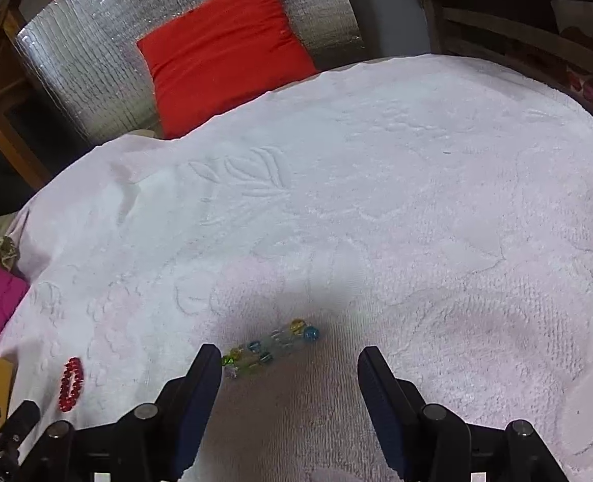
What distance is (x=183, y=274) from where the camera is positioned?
269 millimetres

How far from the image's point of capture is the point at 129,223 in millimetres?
404

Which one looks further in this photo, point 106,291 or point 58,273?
point 58,273

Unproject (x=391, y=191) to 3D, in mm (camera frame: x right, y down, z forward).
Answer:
(78, -42, 250)

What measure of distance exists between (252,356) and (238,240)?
113 mm

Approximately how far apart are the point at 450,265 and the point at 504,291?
0.135ft

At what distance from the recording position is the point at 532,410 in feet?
0.361

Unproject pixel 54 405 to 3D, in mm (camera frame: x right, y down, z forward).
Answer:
(-262, 171, 227)

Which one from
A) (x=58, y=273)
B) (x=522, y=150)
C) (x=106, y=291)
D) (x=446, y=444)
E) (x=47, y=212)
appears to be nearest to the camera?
(x=446, y=444)

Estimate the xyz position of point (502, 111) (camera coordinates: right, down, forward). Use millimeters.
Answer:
(236, -154, 280)

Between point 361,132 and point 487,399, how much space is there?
28.8 centimetres

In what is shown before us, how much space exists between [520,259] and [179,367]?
9.96 inches

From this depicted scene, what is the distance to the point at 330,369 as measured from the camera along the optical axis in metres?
0.169

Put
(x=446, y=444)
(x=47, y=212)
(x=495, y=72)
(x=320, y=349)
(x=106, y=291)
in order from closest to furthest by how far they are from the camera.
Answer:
(x=446, y=444), (x=320, y=349), (x=106, y=291), (x=495, y=72), (x=47, y=212)

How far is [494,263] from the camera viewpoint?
0.174 meters

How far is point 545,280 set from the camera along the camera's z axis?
0.152m

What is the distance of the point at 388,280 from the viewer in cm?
19.6

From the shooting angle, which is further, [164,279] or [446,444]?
[164,279]

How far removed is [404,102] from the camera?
13.82 inches

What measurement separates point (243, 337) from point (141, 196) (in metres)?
0.354

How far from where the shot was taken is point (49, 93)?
727mm

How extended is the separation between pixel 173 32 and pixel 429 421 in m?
0.954
